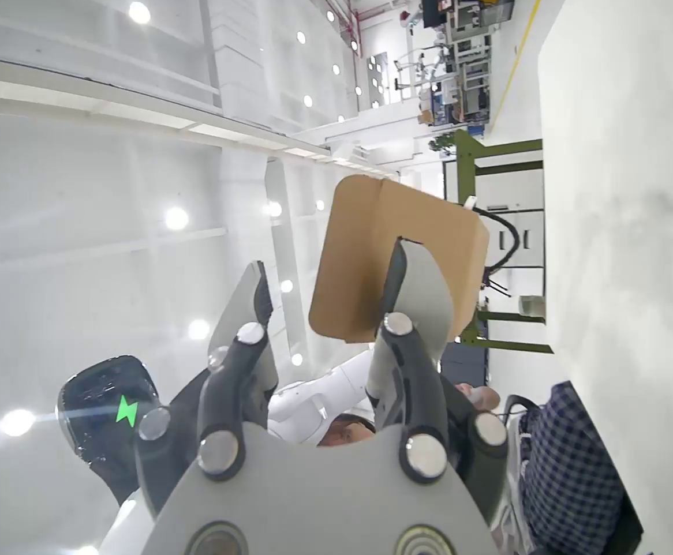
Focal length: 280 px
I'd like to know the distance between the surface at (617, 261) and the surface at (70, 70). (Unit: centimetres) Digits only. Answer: 416
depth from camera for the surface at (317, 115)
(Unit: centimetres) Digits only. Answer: 532
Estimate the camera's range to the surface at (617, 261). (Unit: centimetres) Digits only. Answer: 28
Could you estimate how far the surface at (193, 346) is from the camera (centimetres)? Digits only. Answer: 366
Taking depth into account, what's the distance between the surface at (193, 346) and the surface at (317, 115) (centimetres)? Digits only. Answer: 475
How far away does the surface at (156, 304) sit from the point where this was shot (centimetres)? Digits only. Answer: 334
